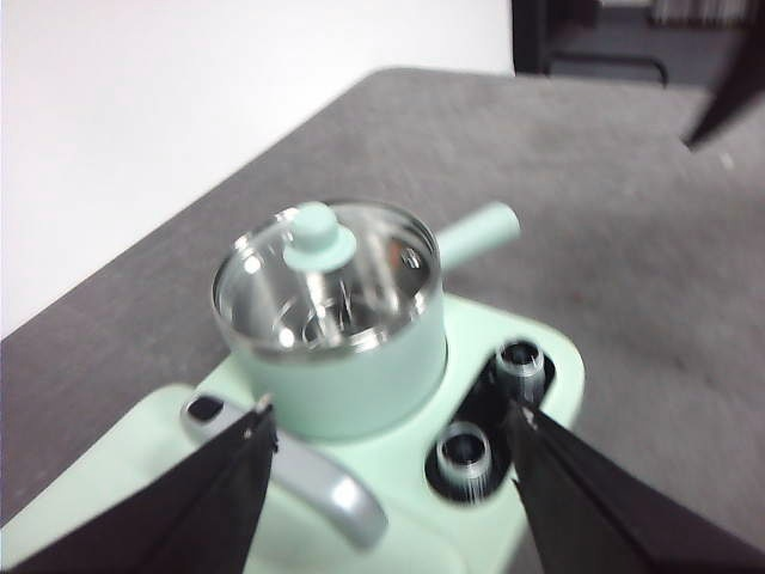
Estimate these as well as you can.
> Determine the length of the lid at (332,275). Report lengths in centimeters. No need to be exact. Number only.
16
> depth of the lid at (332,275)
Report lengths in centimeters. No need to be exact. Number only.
37
